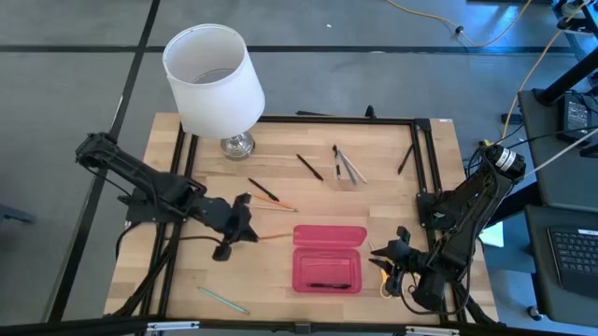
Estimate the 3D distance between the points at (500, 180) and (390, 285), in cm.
35.3
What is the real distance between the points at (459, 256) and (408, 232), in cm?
17.5
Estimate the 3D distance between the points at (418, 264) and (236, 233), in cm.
45.9
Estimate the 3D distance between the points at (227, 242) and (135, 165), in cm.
27.9
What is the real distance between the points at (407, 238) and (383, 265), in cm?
10.1
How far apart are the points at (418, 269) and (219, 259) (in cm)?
48.8
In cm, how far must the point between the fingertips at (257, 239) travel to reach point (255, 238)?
1.4
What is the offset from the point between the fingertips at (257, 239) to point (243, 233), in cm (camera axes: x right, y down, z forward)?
-2.8, -2.6, -5.1
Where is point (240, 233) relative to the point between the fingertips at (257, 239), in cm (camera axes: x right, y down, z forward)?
-3.4, -2.8, -5.8
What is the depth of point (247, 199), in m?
0.778
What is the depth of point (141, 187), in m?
0.845
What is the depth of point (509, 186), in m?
0.637
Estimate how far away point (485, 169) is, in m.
0.687
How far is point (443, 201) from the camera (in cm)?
89.6
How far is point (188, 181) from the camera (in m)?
0.682
